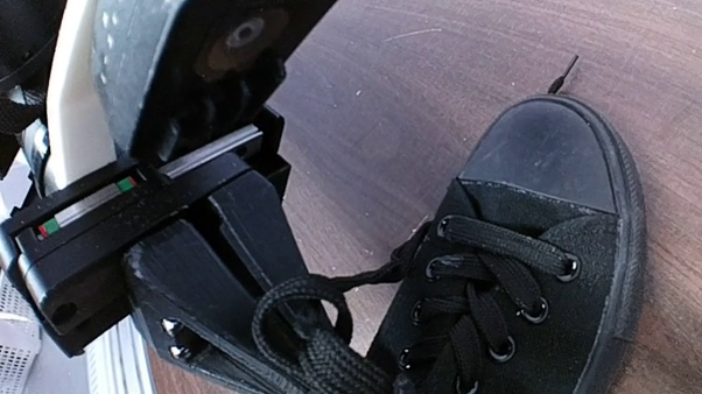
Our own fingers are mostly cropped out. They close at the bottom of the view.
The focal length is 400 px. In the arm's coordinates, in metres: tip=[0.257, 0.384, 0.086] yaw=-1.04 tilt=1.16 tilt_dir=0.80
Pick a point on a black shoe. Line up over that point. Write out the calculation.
Black shoe: at (511, 319)
Going straight down, the gripper lands at: (385, 390)
Gap right in the image ≈ 0.028 m
Gap up in the image ≈ 0.021 m
Image right, in the arm's axes = (cos(yaw), sin(yaw)) = (cos(-1.04), sin(-1.04)) = (0.506, -0.862)
Image up, in the arm's axes = (-sin(yaw), cos(yaw)) = (0.862, 0.506)
Move = gap right × image right + gap up × image up = 0.028 × (0.506, -0.862) + 0.021 × (0.862, 0.506) = (0.032, -0.014) m
Target = tip + move = (0.257, 0.384) + (0.032, -0.014) = (0.289, 0.370) m
Distance to move = √(0.032² + (-0.014)²) = 0.035 m
Lined up before moving (within 0.02 m)? 0.035 ≥ 0.02, so no
